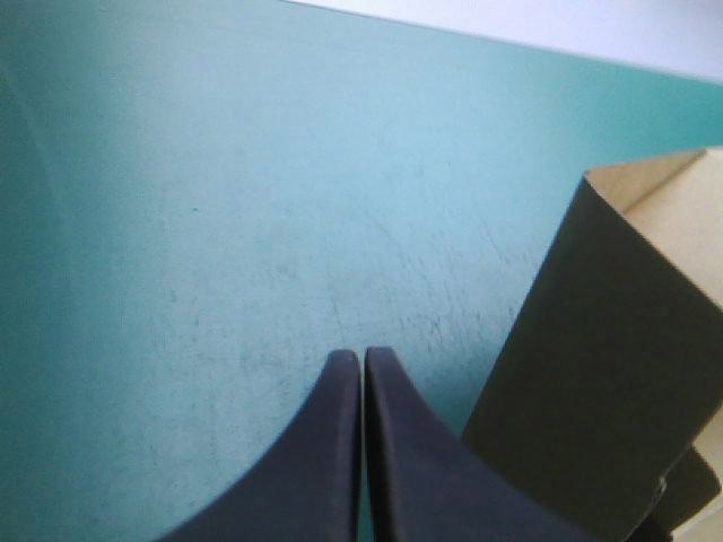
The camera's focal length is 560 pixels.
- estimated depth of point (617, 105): 60.3cm
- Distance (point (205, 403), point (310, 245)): 12.4cm
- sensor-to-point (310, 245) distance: 37.9cm
